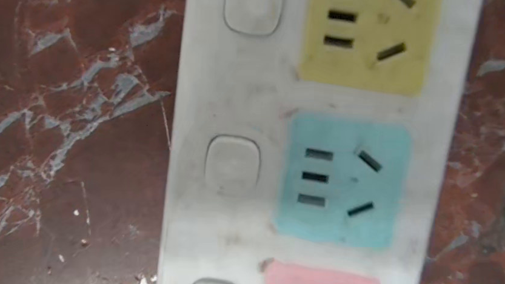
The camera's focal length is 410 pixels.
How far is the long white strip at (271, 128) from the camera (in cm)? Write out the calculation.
Real size ≈ 7.7 cm
Endpoints: (175, 118), (448, 147)
Apparent size = √((448 - 175)² + (147 - 118)²) = 275 px
Depth = focal length × real size / apparent size = 410 × 7.7 / 275 = 11.5 cm
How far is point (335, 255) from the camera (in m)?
0.121
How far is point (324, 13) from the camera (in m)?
0.110
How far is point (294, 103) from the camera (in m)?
0.114
